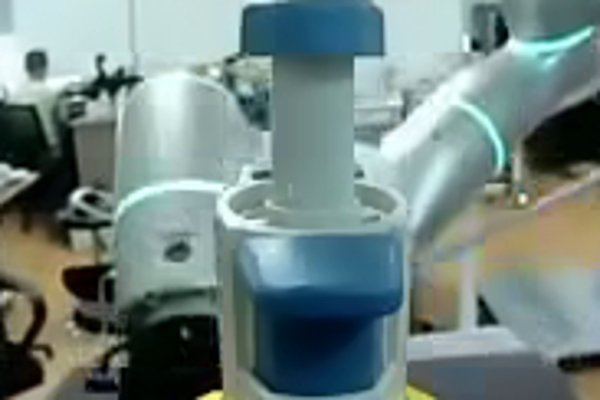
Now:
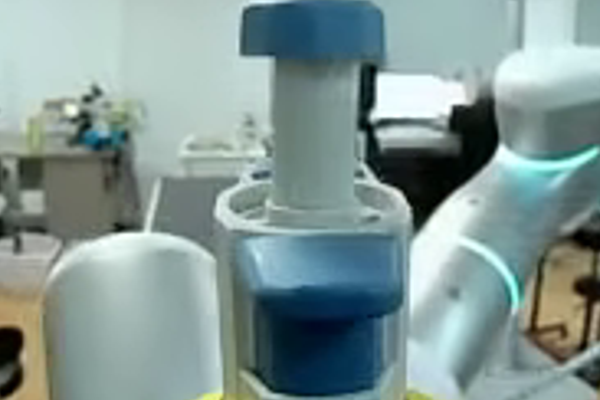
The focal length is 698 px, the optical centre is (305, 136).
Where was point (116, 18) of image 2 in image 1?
out of view
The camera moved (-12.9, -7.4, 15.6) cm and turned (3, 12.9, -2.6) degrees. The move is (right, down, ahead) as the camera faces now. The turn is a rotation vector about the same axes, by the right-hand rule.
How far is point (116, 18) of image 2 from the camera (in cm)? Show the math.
Same point in image 1: out of view, so can't triangulate
Depth ~ 503.8 cm
